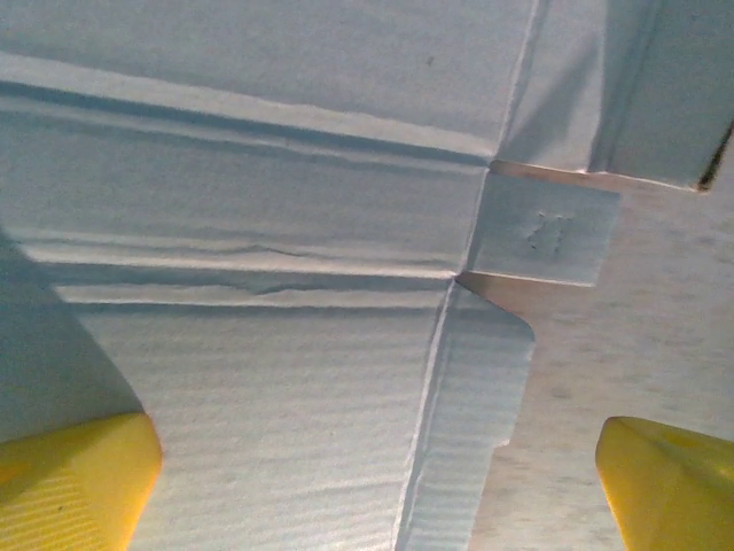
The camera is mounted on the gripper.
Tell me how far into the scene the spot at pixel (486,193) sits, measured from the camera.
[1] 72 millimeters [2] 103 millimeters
2
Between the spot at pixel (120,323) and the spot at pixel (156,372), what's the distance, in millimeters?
13 millimeters
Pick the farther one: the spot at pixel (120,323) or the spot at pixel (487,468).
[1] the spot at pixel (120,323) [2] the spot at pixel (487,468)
2
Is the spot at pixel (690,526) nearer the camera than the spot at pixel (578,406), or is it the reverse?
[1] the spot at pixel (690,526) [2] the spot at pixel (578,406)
1
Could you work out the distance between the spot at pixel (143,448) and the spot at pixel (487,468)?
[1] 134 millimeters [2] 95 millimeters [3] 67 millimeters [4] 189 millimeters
2
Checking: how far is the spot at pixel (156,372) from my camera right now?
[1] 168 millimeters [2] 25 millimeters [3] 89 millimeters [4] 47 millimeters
3
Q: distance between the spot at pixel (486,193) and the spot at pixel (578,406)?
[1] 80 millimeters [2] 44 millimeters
1
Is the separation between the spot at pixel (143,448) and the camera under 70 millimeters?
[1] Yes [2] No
2
